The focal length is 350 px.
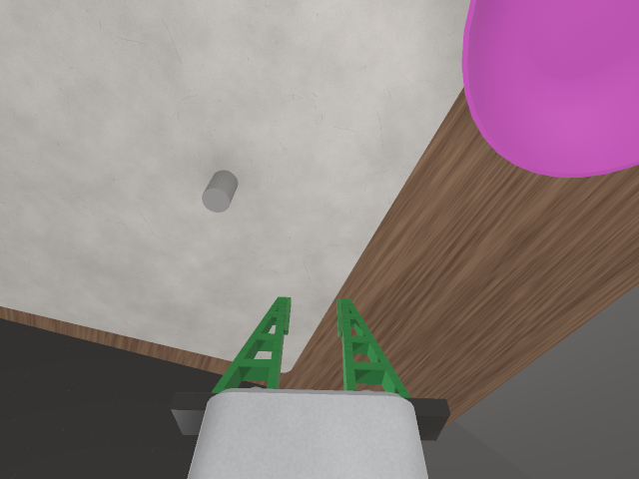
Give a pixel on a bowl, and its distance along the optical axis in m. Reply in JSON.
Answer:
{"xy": [555, 83], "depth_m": 0.241}

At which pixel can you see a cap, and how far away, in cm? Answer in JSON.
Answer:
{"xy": [220, 192], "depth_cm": 26.0}

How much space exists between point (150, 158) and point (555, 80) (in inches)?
11.90

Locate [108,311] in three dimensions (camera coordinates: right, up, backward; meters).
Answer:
(-0.231, -0.079, -0.384)

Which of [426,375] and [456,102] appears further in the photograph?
[426,375]

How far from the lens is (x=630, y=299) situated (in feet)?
4.744

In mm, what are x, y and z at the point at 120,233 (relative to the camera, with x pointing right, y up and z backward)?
(-183, 6, -322)

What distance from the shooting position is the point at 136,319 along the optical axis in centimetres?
39.1

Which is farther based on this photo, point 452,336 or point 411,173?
point 452,336

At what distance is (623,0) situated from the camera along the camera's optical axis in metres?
0.213

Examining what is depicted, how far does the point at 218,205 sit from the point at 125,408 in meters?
0.515

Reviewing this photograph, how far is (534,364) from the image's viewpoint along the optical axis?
170.8cm

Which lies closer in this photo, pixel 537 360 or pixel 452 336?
pixel 452 336

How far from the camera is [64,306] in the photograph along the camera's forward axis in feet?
1.245

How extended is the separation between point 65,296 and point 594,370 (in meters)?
2.205

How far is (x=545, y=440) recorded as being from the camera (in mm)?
2160

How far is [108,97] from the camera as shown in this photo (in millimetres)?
252

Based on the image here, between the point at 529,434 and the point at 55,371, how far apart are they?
8.159ft

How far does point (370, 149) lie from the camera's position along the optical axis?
274mm
